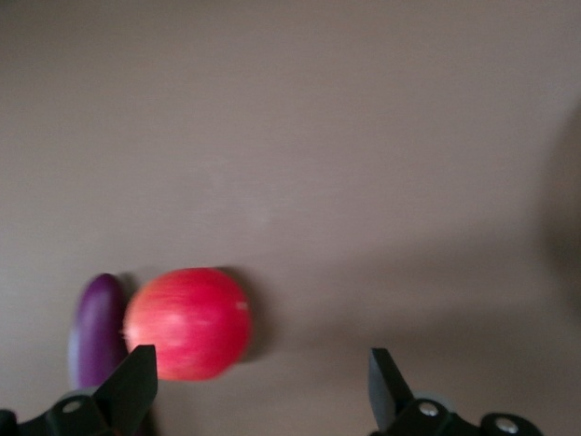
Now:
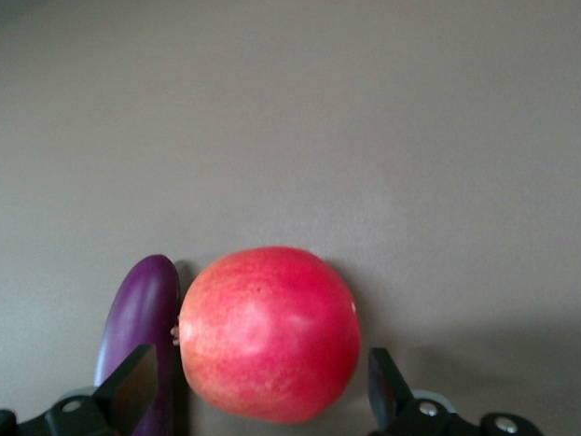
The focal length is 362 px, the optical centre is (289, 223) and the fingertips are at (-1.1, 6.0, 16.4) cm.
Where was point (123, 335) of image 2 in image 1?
[88, 338]
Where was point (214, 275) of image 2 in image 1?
[147, 298]
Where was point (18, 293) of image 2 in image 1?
out of view
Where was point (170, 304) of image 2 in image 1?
[117, 311]
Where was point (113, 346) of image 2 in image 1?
[81, 346]
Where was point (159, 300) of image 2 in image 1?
[110, 309]
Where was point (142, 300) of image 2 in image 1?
[97, 310]
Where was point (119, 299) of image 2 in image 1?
[79, 311]
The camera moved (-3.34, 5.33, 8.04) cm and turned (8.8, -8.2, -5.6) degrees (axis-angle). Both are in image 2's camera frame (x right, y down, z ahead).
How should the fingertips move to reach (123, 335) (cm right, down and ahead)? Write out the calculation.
Match in image 1: (88, 338)
Lens distortion: small
Corrected for the turn = (88, 338) rotated by (-8.8, 8.2, 5.6) degrees = (130, 374)
Parallax in y = 374 - 335 = 39 px
Pixels from centre = 374 - 223 = 151 px
Depth = (focal length × move down - pixels from centre × move ahead) / parallax = (362 × 5.33 - 151 × 8.04) / 39 = (1929.46 - 1214.04) / 39 = 715.42 / 39 = 18.3 cm
Right of the camera = (x - centre x) × depth / focal length = (123 - 289) × 18.3 / 362 = -8.4 cm
Down from the camera = (y - centre y) × depth / focal length = (335 - 223) × 18.3 / 362 = 5.7 cm
From the fingertips = (right, down, depth) - fingertips = (-8.4, 5.7, 18.3) - (-1.1, 6.0, 16.4) = (-7.3, -0.3, 1.9) cm
Is that point where the fingertips would close? no
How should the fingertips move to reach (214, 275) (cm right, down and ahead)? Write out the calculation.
Match in image 1: (147, 298)
Lens distortion: small
Corrected for the turn = (147, 298) rotated by (-8.8, 8.2, 5.6) degrees = (190, 341)
Parallax in y = 341 - 275 = 66 px
Pixels from centre = 341 - 223 = 118 px
Depth = (focal length × move down - pixels from centre × move ahead) / parallax = (362 × 5.33 - 118 × 8.04) / 66 = (1929.46 - 948.72) / 66 = 980.74 / 66 = 14.9 cm
Right of the camera = (x - centre x) × depth / focal length = (214 - 289) × 14.9 / 362 = -3.1 cm
Down from the camera = (y - centre y) × depth / focal length = (275 - 223) × 14.9 / 362 = 2.1 cm
From the fingertips = (right, down, depth) - fingertips = (-3.1, 2.1, 14.9) - (-1.1, 6.0, 16.4) = (-2.0, -3.9, -1.5) cm
Is that point where the fingertips would close? no
